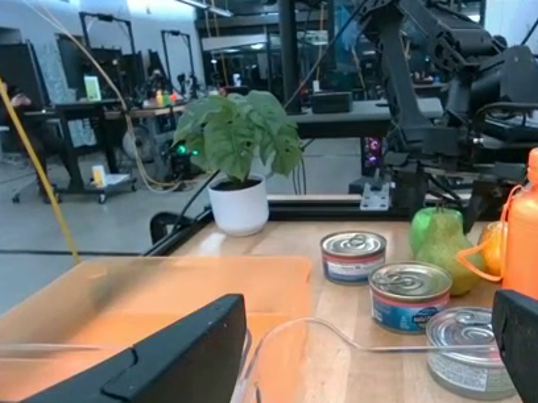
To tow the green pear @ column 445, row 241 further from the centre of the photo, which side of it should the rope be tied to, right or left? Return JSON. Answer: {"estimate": "right"}
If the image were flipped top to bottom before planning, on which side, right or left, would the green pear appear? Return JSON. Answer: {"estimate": "right"}
